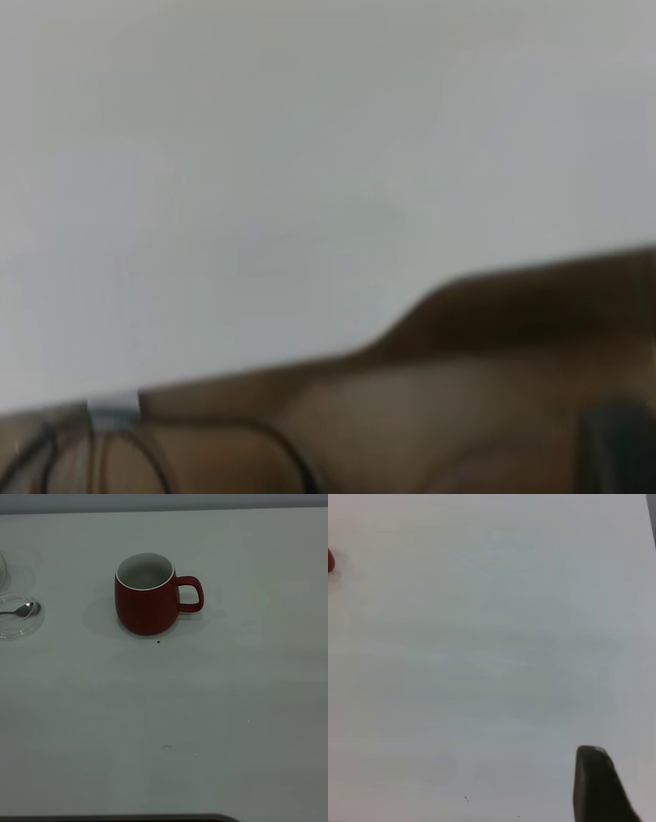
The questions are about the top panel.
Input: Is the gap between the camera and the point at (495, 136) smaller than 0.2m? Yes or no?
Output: No
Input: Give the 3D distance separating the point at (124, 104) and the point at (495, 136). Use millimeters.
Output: 171mm
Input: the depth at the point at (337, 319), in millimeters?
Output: 440mm
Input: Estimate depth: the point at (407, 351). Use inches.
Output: 37.2in
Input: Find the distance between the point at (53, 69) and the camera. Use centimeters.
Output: 45.2cm
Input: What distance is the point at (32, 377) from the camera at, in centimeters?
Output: 43.6cm
